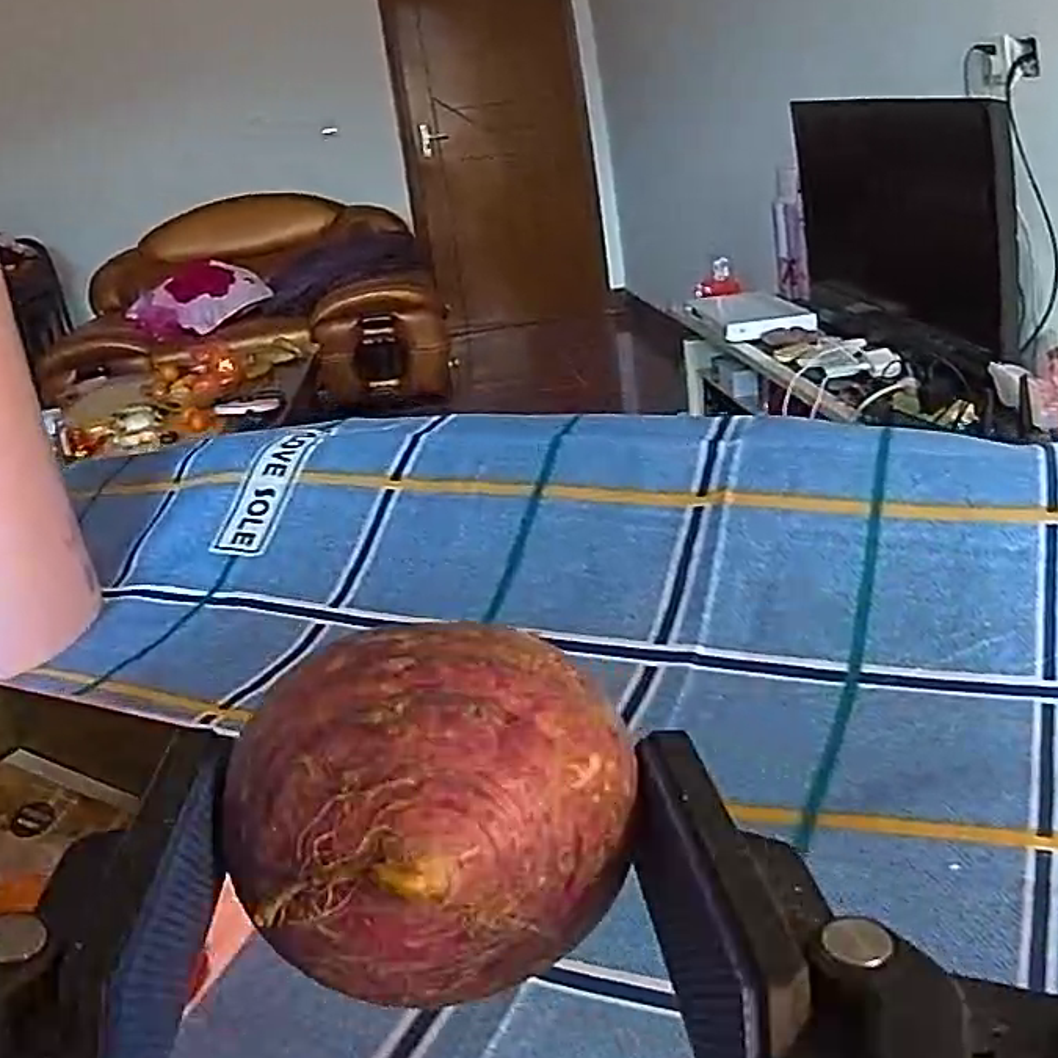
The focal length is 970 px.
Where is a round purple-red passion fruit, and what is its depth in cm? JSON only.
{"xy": [431, 836], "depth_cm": 8.9}
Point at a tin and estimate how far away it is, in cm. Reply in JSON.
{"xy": [39, 734], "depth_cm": 34.9}
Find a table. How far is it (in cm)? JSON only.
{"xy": [1043, 679], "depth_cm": 29.6}
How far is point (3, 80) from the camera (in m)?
3.835
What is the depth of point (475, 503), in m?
0.454
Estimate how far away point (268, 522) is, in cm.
50.3
